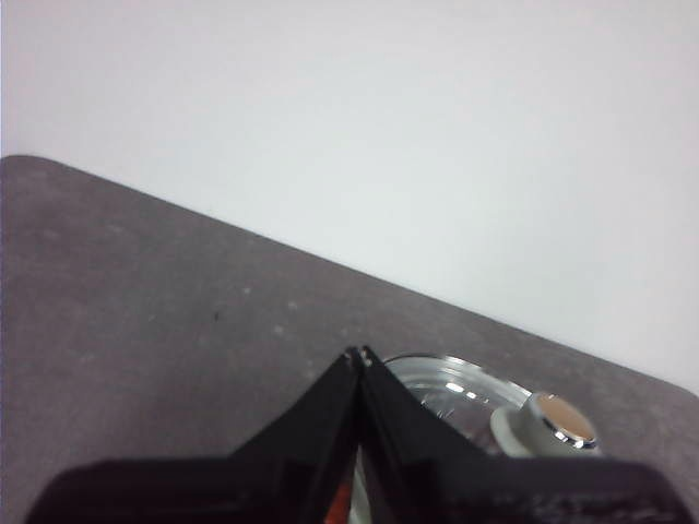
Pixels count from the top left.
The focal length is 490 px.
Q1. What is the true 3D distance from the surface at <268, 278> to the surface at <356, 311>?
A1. 14.3 centimeters

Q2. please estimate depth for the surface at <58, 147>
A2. 75.0 centimeters

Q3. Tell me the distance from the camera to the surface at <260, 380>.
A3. 52.2 centimeters

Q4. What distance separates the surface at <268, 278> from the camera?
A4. 72.7 centimeters

